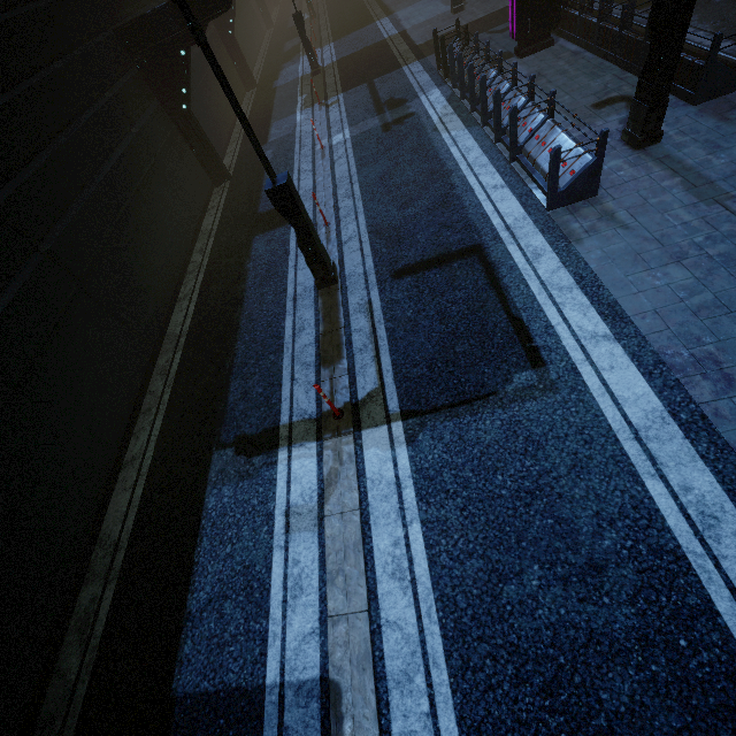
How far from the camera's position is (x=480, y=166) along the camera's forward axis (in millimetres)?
9656

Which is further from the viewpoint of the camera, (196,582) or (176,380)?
(176,380)

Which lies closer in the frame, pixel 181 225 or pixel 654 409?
pixel 654 409

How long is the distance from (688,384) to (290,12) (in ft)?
155

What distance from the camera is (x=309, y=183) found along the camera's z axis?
1229 centimetres

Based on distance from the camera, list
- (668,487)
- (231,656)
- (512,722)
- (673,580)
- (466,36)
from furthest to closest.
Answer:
(466,36) > (231,656) > (668,487) > (673,580) > (512,722)

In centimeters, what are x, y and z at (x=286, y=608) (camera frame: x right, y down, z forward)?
(-109, 322, 493)

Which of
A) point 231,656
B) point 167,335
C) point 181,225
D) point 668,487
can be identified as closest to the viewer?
point 668,487

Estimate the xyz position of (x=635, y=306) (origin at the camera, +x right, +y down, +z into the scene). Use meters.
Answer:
(4.29, -0.99, 5.91)

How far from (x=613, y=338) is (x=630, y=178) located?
4294 mm

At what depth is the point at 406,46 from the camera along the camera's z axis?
17.6 meters

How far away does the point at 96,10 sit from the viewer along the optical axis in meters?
10.4

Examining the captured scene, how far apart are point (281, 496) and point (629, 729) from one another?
4.75 meters

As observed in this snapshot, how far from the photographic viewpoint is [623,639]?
12.4 ft

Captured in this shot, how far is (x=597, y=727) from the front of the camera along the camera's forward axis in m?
3.49

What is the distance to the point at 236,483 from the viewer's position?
6320 mm

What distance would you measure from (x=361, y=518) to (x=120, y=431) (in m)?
5.74

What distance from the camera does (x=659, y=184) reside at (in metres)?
7.29

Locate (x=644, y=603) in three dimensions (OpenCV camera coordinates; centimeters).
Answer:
(292, 248, 388)

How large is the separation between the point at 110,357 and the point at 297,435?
4848 mm

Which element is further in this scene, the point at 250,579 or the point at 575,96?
the point at 575,96

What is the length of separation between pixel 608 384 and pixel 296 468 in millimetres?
4960

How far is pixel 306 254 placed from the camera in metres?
7.96
